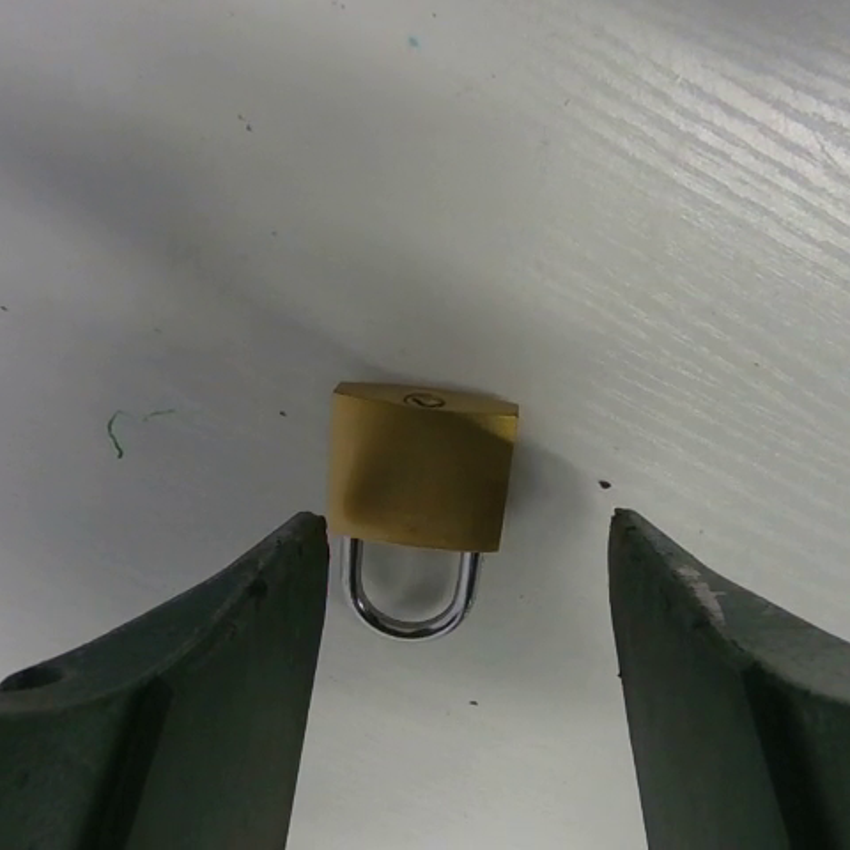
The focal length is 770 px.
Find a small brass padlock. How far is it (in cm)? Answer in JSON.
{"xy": [424, 441], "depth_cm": 14.8}
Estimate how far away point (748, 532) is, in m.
0.166
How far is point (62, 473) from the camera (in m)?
0.170
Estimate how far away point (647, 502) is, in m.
0.165
